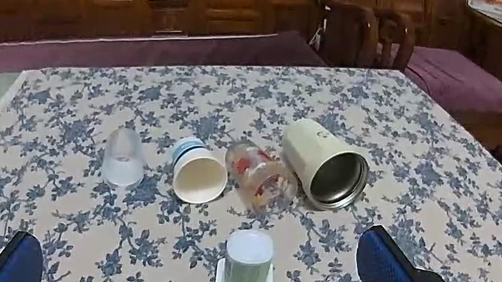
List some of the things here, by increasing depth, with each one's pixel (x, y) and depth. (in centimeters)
- paper cup: [199, 177], 51.4 cm
- paper cup: [332, 174], 53.5 cm
- clear plastic cup: [123, 165], 53.7 cm
- clear glass jar: [265, 181], 55.1 cm

